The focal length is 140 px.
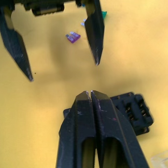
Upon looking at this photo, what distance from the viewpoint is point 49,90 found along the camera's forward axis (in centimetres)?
18.0

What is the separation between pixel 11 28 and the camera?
12.4 centimetres

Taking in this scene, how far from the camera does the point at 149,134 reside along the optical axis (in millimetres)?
171

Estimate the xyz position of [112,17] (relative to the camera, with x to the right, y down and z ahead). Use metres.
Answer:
(0.051, -0.117, 0.244)

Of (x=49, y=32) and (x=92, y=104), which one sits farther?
(x=49, y=32)

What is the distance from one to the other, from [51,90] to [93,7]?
0.355 ft

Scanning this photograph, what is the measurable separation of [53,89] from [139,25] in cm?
18.6

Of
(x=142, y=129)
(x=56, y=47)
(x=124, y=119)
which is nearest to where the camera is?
(x=124, y=119)

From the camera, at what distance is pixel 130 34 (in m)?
0.233

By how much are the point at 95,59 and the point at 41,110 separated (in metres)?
0.091

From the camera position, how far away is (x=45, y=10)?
0.138 meters

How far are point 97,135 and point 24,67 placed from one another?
0.327 ft

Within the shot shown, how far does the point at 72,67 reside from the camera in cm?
19.7

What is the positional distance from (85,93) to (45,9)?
0.103 m

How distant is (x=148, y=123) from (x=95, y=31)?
0.350 feet

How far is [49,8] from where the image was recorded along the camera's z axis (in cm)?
13.9

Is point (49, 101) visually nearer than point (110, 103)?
No

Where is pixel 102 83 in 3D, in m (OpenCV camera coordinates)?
(0.025, -0.001, 0.192)

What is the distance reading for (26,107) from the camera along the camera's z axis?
0.553 ft

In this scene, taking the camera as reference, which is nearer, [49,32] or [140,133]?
[140,133]

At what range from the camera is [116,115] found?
0.068 meters

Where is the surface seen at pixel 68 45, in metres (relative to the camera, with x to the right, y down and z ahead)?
(-0.024, -0.059, 0.212)

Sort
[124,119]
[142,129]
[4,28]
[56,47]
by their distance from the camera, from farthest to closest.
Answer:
1. [56,47]
2. [142,129]
3. [4,28]
4. [124,119]
